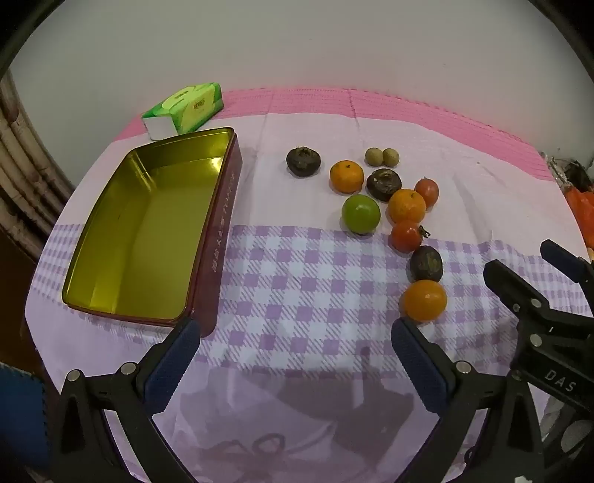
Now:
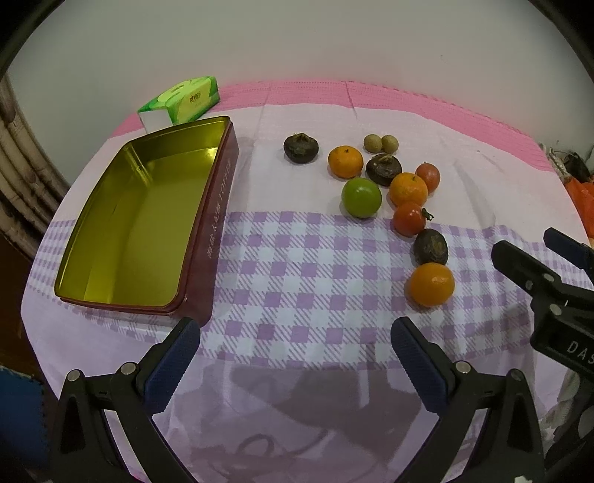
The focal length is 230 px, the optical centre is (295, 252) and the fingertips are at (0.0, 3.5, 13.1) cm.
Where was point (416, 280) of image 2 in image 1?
[410, 296]
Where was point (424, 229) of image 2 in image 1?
[420, 246]
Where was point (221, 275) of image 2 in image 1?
[225, 288]
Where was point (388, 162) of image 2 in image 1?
[388, 178]
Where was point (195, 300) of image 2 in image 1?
[200, 311]
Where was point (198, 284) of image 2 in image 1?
[203, 296]
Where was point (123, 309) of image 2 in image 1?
[130, 319]
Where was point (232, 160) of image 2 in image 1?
[236, 172]
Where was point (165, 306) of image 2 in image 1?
[174, 319]
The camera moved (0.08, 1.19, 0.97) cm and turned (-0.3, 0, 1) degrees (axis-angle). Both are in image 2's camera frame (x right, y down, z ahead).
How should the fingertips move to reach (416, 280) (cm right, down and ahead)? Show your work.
Match in image 1: (410, 296)
Lens distortion: too large to triangulate
Estimated depth ≈ 16.0 cm
Right of the camera ≈ 9.4 cm
Down from the camera ≈ 2.2 cm
Offset = (right, down, depth) − fingertips = (9.4, 2.2, 16.0) − (0.0, 3.5, 13.1) = (9.4, -1.3, 2.9) cm
If I closed now, would that point be between the fingertips? no
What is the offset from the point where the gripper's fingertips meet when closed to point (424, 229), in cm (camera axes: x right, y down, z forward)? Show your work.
Match in image 1: (420, 246)
Lens distortion: too large to triangulate
Estimated depth ≈ 18.3 cm
Right of the camera ≈ 11.6 cm
Down from the camera ≈ -2.1 cm
Offset = (right, down, depth) − fingertips = (11.6, -2.1, 18.3) − (0.0, 3.5, 13.1) = (11.6, -5.6, 5.2) cm
If I closed now, would that point be between the fingertips? no
